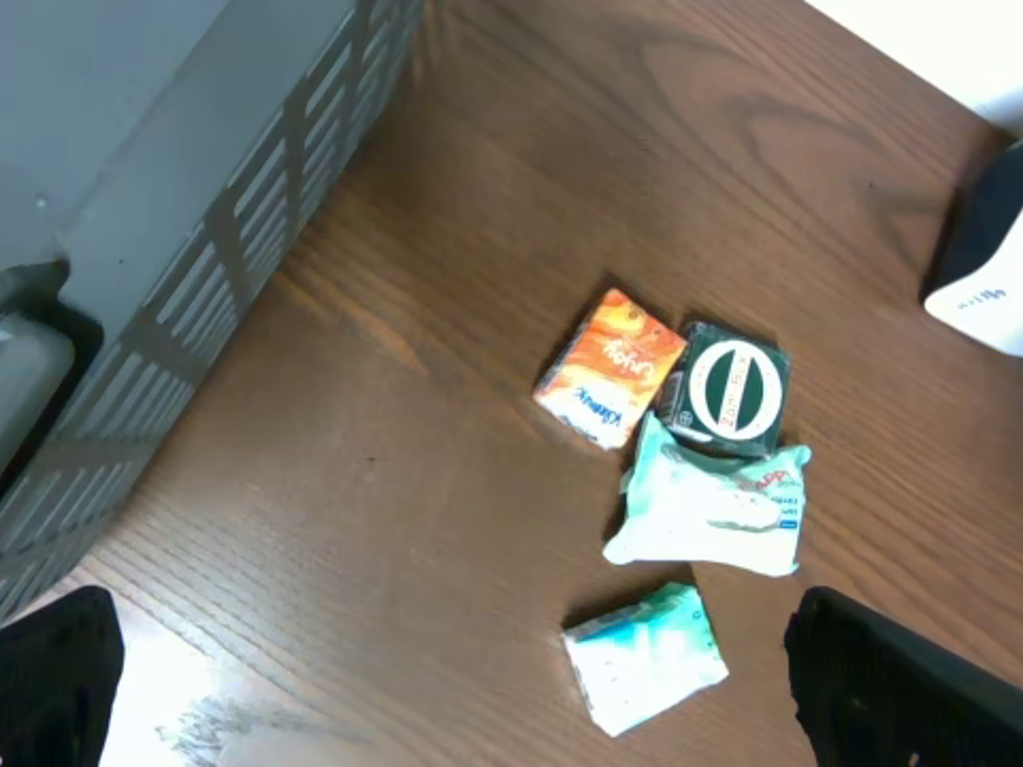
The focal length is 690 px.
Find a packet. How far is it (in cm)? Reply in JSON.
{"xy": [715, 508], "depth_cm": 36.5}
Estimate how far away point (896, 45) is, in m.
0.459
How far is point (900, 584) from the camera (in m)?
0.416
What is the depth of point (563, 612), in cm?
38.0
